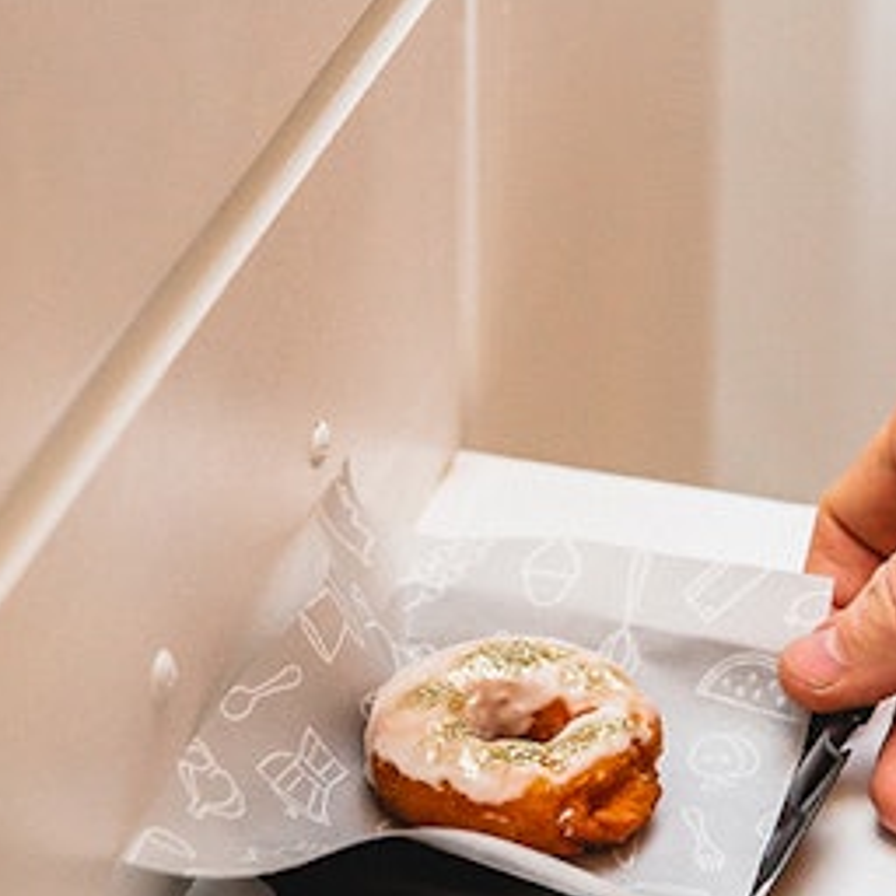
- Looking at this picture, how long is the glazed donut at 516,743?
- approx. 7.4 cm
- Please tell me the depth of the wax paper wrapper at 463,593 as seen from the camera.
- approx. 132.4 cm
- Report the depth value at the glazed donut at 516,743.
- approx. 121.9 cm
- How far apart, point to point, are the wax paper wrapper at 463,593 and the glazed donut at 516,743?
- approx. 11.3 cm
